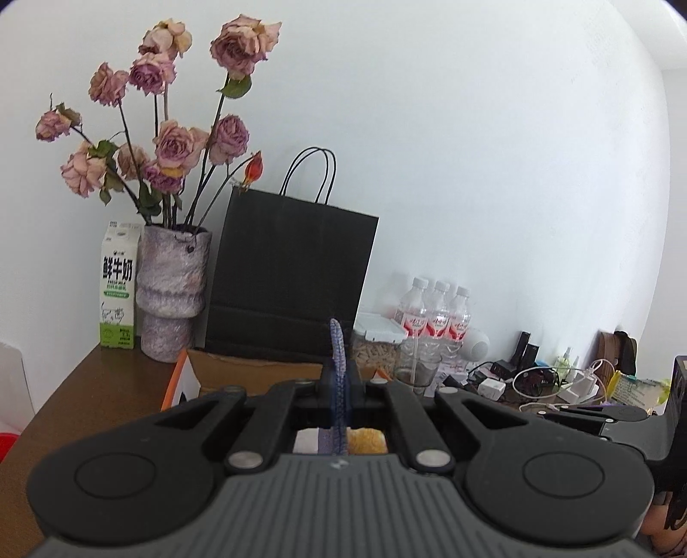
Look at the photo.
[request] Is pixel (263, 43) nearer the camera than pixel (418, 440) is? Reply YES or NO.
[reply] NO.
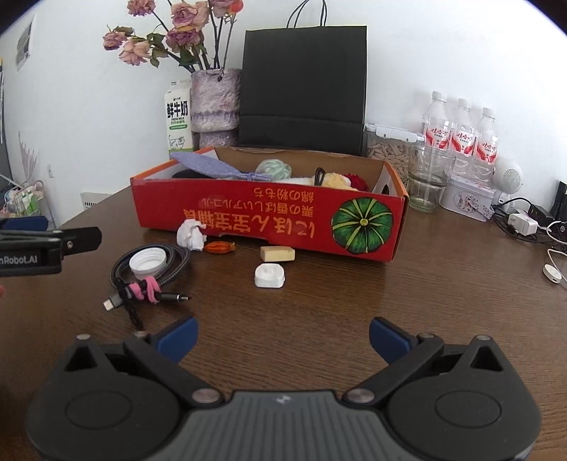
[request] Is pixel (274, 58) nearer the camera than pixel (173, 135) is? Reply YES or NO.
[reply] YES.
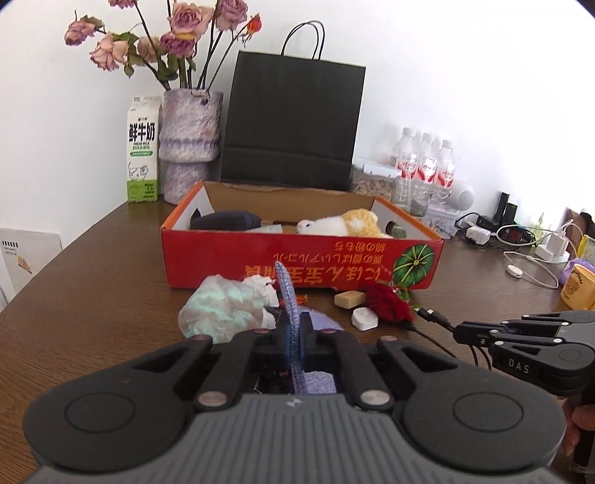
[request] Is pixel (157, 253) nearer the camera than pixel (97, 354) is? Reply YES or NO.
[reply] NO.
